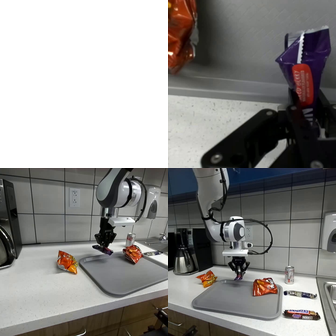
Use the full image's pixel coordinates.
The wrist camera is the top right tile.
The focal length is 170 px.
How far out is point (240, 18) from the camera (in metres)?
0.19

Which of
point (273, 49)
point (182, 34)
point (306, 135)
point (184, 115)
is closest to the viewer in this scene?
point (306, 135)

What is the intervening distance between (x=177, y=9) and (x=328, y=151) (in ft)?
0.52

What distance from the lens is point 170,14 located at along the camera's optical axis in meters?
0.15

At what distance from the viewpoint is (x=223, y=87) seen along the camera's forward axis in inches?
8.57

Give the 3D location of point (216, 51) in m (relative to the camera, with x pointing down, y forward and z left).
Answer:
(-0.039, 0.211, 0.041)

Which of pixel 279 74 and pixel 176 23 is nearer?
pixel 176 23

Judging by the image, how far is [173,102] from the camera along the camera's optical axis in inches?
9.78

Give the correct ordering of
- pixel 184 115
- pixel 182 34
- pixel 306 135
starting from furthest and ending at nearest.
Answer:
1. pixel 184 115
2. pixel 182 34
3. pixel 306 135

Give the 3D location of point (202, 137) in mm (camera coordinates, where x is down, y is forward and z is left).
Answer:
(80, 267, 72)

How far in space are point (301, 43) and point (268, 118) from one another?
2.40 inches

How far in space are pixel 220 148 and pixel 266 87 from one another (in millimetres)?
133

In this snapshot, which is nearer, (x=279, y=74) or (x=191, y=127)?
(x=279, y=74)

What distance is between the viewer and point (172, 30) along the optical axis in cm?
14.8

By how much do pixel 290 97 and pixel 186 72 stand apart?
144 mm

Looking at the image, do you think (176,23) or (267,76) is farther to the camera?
(267,76)

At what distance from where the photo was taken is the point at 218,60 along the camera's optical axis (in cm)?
21.5

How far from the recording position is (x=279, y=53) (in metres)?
0.20

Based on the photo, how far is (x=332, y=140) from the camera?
8.9 centimetres

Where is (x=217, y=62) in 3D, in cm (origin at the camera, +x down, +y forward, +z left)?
(-2.7, 21.5, 4.2)

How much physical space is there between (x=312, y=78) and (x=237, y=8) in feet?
0.38

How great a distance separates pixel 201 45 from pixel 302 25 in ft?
0.39

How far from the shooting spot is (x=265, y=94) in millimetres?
211
